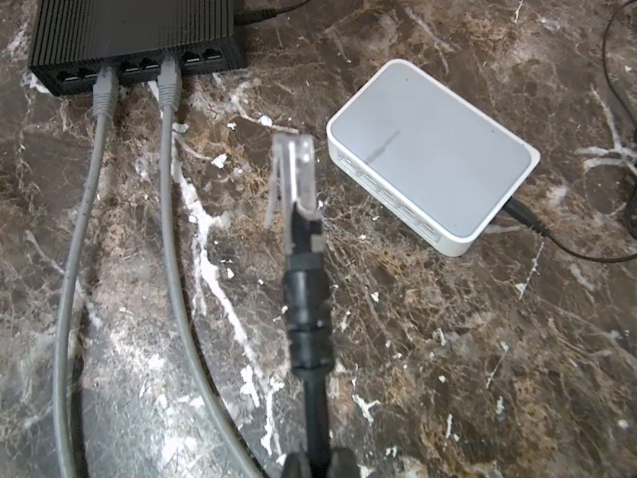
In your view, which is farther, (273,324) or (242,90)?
(242,90)

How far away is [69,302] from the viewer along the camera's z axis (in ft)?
0.739

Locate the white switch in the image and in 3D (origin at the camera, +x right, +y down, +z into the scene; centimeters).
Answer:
[429,156], at (6.2, -4.2, 22.1)

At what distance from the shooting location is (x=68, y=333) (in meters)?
0.222

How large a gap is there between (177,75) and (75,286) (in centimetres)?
13.9

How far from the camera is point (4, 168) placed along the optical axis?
0.897 ft

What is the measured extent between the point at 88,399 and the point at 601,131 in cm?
33.0

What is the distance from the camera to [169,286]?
0.229 metres

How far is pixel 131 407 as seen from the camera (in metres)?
0.213

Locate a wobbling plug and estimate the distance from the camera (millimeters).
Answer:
(293,172), 79 millimeters

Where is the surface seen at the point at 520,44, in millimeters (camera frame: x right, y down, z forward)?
(136, -122, 268)

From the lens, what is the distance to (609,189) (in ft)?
0.753

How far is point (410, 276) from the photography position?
22.3cm

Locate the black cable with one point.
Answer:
[309,324]

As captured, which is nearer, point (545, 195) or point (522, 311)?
point (522, 311)

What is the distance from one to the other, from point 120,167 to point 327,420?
9.31 inches

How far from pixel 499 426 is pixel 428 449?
0.036 meters

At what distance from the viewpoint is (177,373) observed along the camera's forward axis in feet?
0.712

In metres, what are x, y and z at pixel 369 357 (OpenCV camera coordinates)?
(0.027, 0.059, 0.210)

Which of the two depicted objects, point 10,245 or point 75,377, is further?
point 10,245
